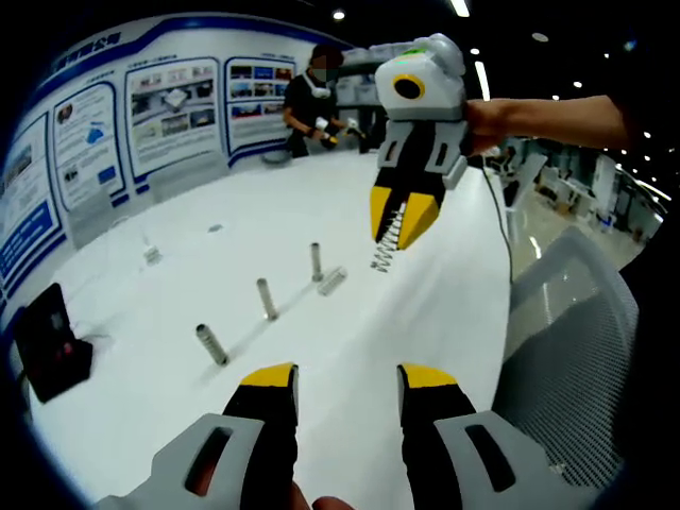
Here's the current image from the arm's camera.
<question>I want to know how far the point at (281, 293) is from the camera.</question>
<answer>I'd say 0.298 m.</answer>
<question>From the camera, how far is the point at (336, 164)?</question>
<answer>Its depth is about 1.092 m.</answer>
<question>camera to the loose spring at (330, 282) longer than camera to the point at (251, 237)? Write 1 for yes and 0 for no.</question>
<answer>0</answer>
